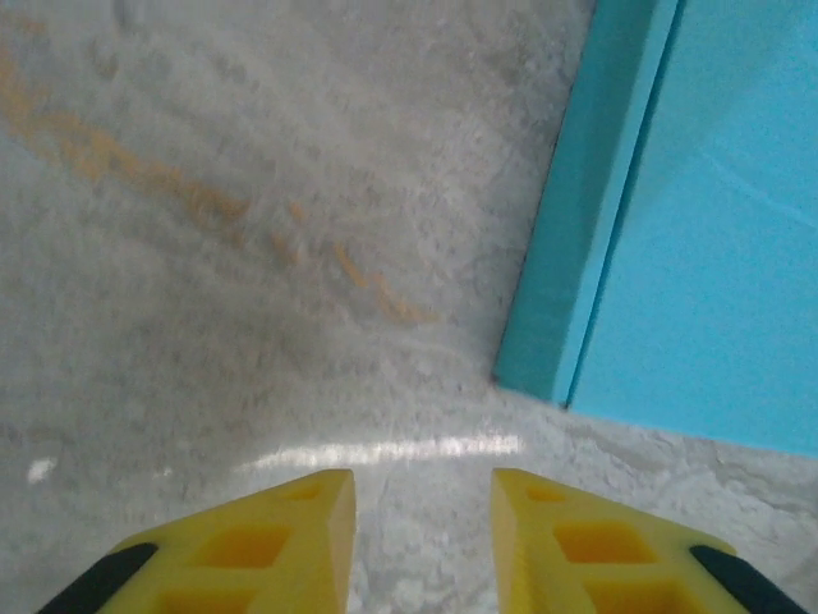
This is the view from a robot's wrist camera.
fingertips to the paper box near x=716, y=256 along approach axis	0.05 m
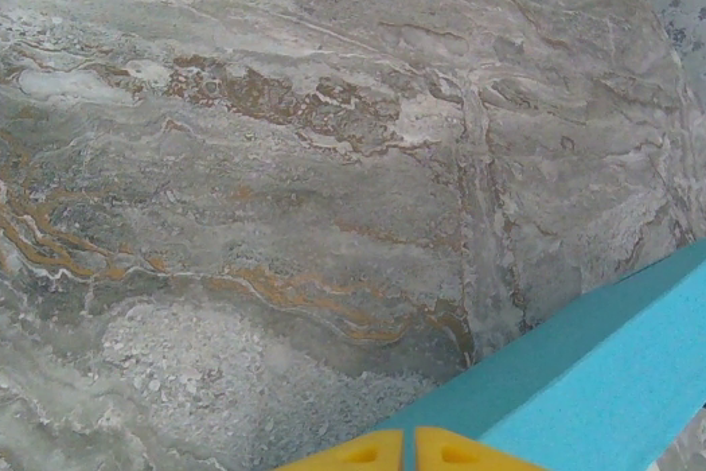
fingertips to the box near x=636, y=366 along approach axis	0.05 m
